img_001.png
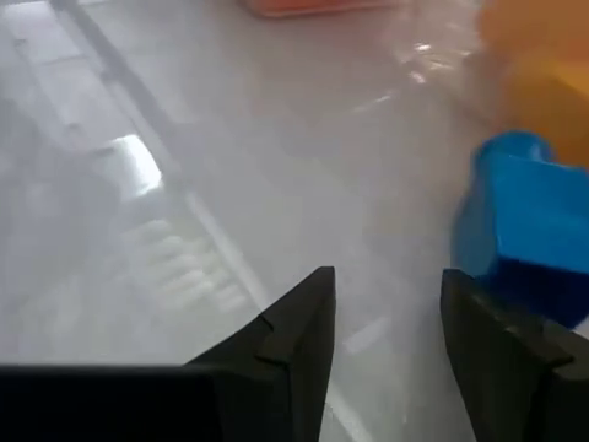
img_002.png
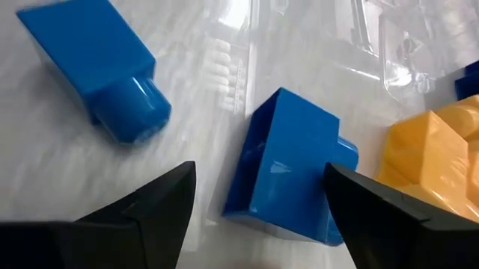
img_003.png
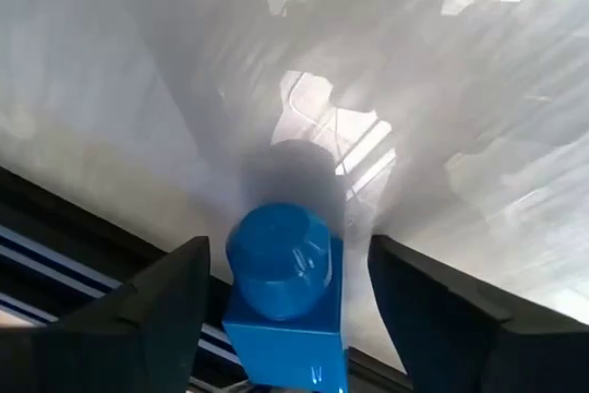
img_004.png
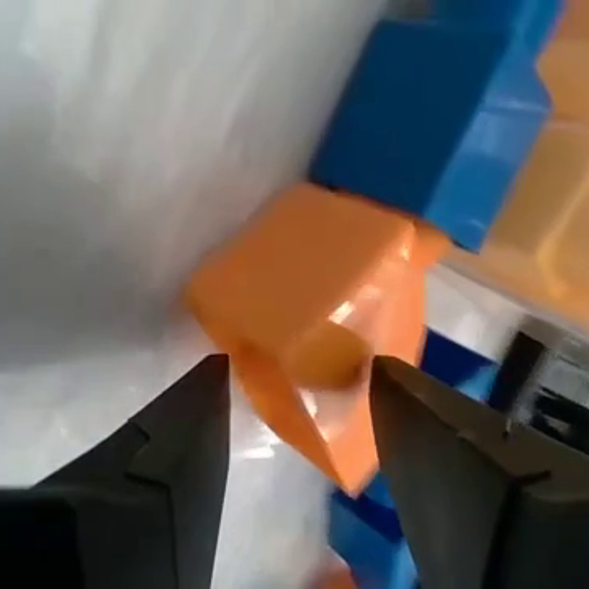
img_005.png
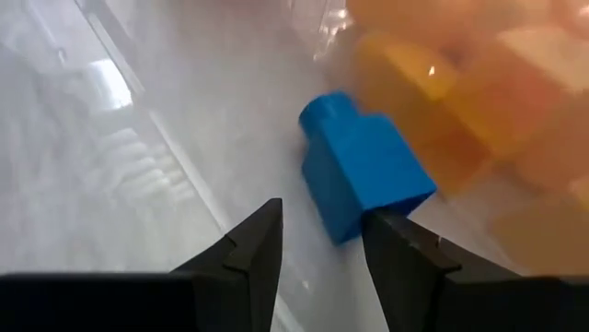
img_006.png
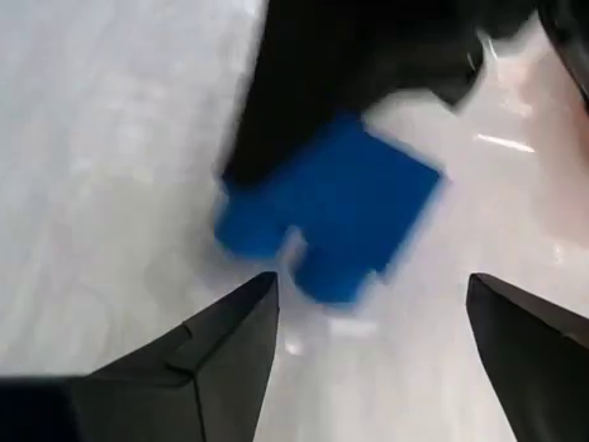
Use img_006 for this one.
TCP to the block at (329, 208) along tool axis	1.5 cm
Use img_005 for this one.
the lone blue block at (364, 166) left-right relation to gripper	right
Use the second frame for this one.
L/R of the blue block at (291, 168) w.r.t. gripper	right
